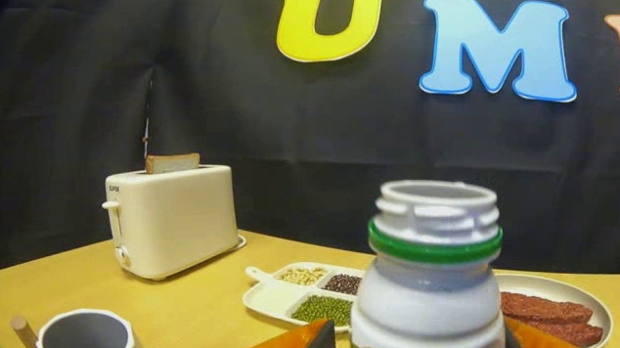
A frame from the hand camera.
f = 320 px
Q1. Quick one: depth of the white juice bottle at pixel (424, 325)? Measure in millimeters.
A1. 80 mm from the camera.

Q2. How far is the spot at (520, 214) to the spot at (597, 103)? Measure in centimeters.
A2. The distance is about 34.3 cm.

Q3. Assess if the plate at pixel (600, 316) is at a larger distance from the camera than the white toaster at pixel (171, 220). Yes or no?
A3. No.

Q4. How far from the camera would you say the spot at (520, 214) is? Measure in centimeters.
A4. About 55.0 cm.

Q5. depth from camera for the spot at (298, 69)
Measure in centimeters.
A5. It's 79.8 cm away.

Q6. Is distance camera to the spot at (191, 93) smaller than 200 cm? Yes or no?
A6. Yes.

